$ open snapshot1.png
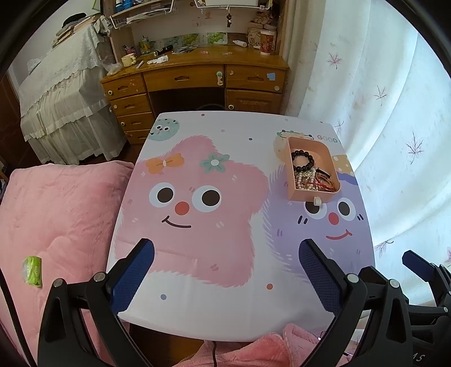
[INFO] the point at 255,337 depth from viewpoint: 24.6 centimeters
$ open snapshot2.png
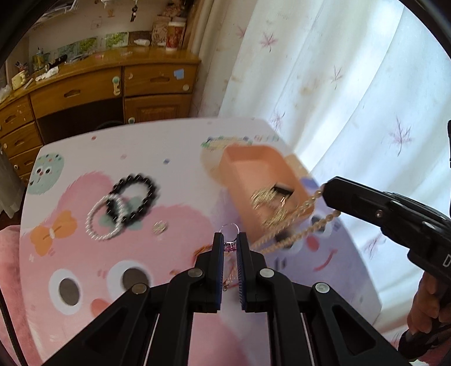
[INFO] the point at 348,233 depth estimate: 34.1 centimeters
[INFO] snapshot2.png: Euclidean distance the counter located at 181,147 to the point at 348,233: 43.1 centimeters
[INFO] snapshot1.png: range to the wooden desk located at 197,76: 81.2 centimeters
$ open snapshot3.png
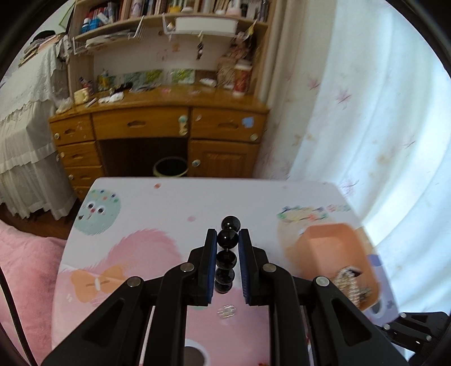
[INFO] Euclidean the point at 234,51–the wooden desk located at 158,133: 71.0 centimeters
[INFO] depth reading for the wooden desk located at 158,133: 71.0 centimeters
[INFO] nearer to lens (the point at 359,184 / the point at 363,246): The point at 363,246
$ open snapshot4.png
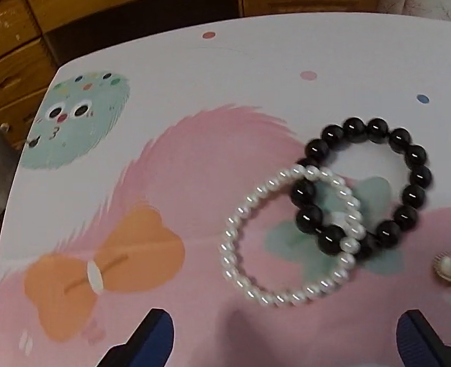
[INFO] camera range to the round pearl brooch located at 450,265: 13.7 centimeters
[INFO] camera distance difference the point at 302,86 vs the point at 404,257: 8.2 centimeters
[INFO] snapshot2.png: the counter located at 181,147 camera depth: 36.9 centimeters
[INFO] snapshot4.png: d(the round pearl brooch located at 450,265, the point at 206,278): 13.1 centimeters
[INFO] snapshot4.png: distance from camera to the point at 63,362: 14.4 centimeters
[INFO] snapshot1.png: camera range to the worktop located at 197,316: 27.1 centimeters
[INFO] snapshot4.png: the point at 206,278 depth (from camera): 15.9 centimeters
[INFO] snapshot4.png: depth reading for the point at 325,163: 18.6 centimeters
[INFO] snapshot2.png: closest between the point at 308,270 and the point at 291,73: The point at 308,270
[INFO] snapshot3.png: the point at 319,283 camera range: 6.1 centimeters
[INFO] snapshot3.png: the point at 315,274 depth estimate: 21.3 centimeters
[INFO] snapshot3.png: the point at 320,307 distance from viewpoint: 4.8 centimeters
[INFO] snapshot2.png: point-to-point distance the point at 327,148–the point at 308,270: 27.9 centimeters
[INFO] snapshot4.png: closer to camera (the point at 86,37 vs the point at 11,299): The point at 11,299
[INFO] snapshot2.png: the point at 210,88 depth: 65.2 centimeters
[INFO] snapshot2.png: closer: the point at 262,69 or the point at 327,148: The point at 327,148
